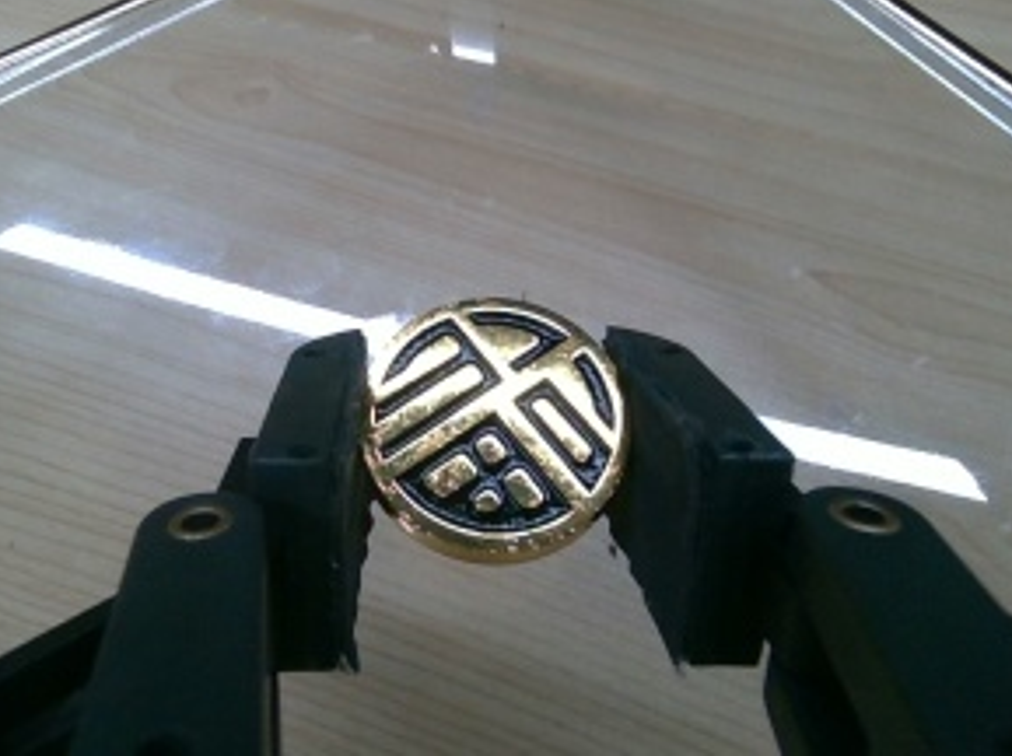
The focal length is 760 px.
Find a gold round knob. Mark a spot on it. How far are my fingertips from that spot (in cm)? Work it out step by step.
Where the fingertips would meet: pixel (479, 380), depth ≈ 11.2 cm
Gold round knob: pixel (495, 439), depth ≈ 8.9 cm
Ahead = object depth - fingertip depth = 8.9 - 11.2 = -2.3 cm
Right of the fingertips ≈ 0.0 cm
Down from the fingertips ≈ 0.6 cm
Total distance = √(ahead² + right² + down²) = √((-2.3)² + 0.0² + 0.6²) = 2.4 cm
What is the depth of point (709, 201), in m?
0.20
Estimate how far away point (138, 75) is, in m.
0.22
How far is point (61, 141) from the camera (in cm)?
20.7
